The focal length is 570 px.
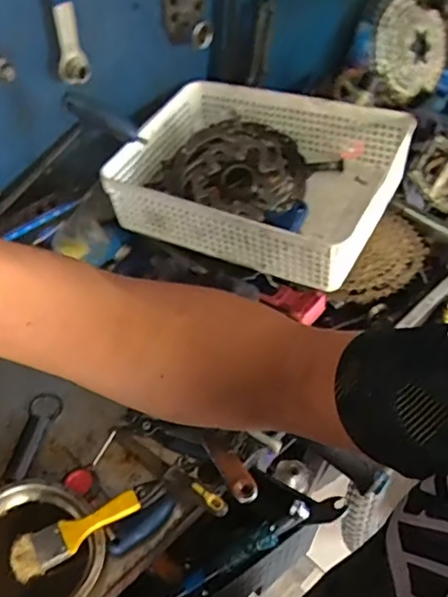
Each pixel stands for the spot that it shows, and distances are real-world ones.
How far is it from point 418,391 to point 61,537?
423mm

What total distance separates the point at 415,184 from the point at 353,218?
18.7 cm

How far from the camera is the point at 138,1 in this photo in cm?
69.7

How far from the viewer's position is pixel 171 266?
0.74 m

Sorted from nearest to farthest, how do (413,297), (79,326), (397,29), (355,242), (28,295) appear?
1. (28,295)
2. (79,326)
3. (355,242)
4. (413,297)
5. (397,29)

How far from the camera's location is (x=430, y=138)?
35.92 inches

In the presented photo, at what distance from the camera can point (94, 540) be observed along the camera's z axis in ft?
1.86

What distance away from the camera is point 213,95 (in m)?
0.85

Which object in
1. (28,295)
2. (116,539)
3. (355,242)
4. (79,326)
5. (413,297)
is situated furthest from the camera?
(413,297)

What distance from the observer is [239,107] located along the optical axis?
846 millimetres

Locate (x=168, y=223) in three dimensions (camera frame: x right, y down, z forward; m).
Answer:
(-0.070, -0.090, 0.729)

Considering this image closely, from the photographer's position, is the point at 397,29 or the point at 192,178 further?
the point at 397,29

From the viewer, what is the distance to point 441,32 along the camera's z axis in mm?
1101

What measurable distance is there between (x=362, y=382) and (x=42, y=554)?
16.23 inches

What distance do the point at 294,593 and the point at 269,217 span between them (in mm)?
1005

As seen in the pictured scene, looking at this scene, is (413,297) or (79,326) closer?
(79,326)

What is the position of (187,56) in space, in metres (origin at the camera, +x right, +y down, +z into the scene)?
(-0.052, -0.322, 0.823)

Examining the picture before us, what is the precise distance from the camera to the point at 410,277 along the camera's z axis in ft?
2.45

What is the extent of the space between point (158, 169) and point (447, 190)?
44.2 cm

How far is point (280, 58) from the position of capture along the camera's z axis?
1051mm

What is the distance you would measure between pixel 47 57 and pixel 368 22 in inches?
25.45

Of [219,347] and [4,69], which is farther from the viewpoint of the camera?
[4,69]

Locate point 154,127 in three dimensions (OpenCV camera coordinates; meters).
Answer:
(-0.097, -0.232, 0.822)
